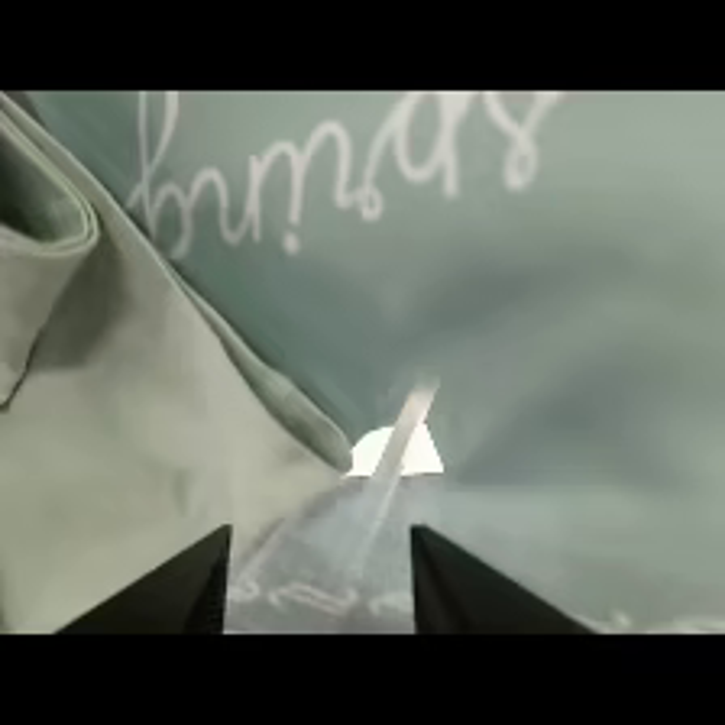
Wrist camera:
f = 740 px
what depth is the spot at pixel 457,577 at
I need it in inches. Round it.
6 inches

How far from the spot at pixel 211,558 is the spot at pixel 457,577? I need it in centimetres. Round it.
6 centimetres

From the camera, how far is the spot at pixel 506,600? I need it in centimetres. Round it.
15 centimetres

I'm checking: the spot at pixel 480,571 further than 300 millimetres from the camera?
No

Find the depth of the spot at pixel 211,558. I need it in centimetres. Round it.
17 centimetres

